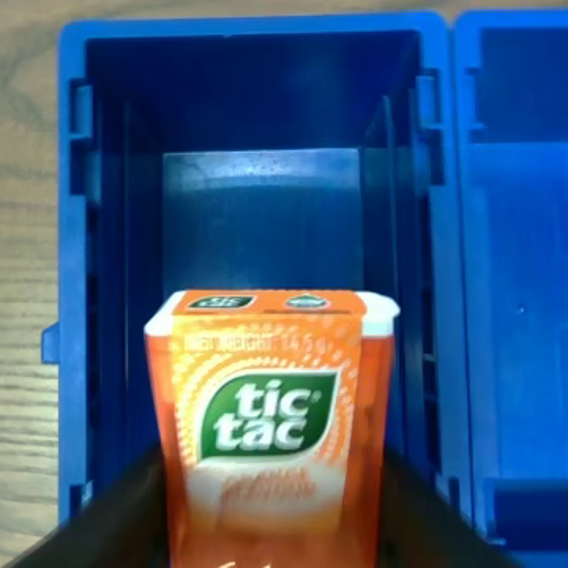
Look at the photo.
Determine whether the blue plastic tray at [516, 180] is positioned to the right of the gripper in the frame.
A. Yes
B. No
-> A
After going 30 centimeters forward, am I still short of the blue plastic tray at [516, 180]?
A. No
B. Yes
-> A
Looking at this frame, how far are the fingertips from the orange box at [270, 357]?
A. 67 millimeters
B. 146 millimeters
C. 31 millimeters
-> C
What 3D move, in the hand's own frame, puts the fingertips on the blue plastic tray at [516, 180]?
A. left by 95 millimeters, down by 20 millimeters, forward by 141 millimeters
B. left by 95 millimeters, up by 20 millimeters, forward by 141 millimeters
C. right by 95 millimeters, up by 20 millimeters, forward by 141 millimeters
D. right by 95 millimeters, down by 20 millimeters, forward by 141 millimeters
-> C
